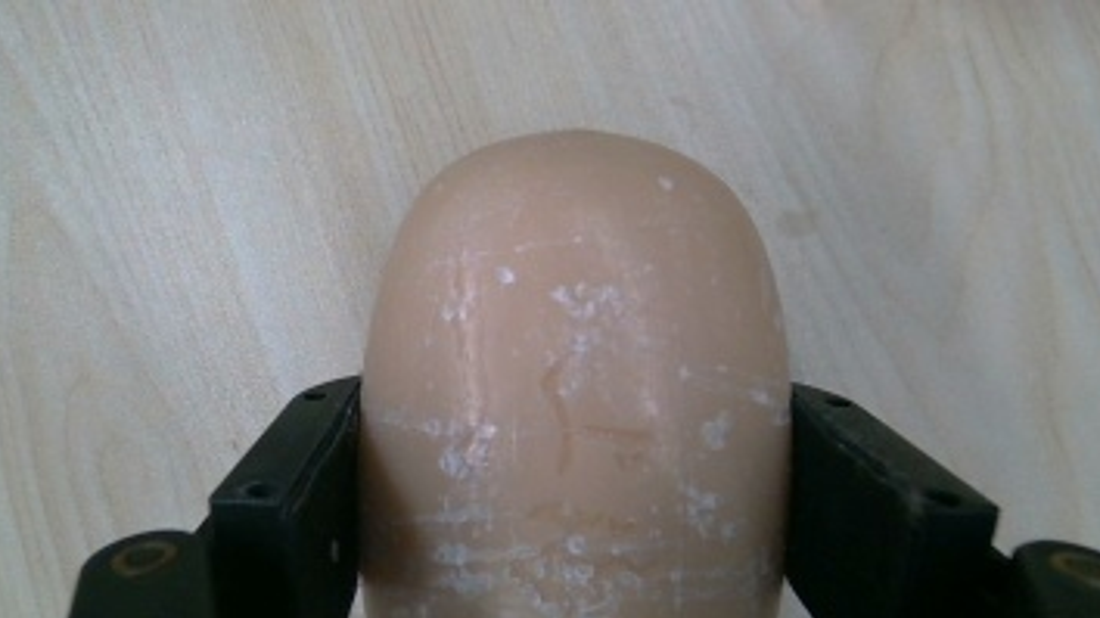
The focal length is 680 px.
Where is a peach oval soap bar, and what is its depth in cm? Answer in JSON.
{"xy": [576, 445], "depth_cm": 7.1}
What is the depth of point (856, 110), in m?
0.135
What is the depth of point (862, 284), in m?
0.134
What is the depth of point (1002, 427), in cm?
13.2
